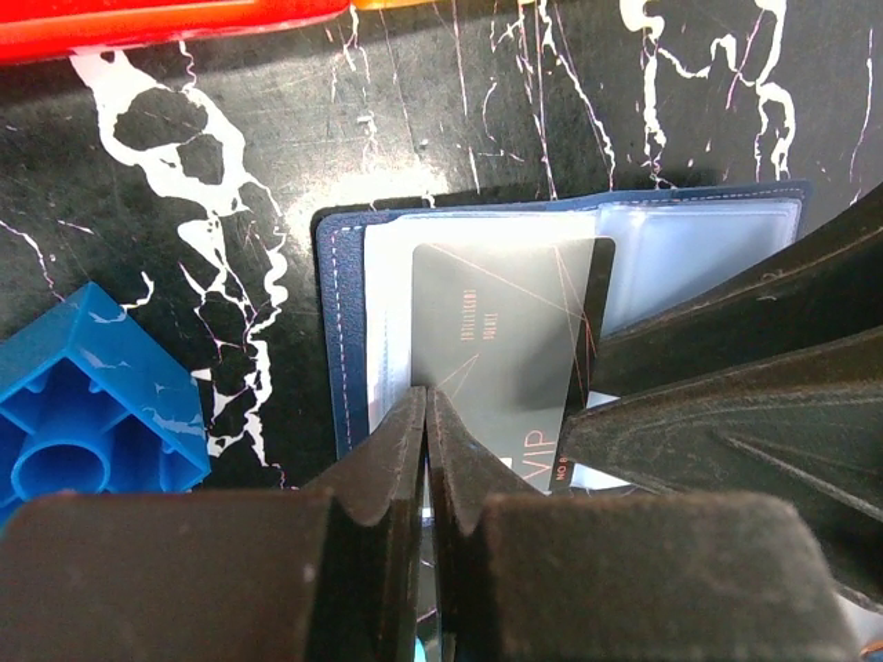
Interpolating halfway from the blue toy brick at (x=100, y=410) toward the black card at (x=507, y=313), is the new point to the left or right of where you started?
right
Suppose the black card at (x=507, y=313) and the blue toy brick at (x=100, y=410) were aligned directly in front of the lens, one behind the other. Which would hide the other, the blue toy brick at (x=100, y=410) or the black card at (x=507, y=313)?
the blue toy brick
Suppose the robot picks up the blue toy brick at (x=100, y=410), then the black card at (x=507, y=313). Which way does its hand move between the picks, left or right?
right
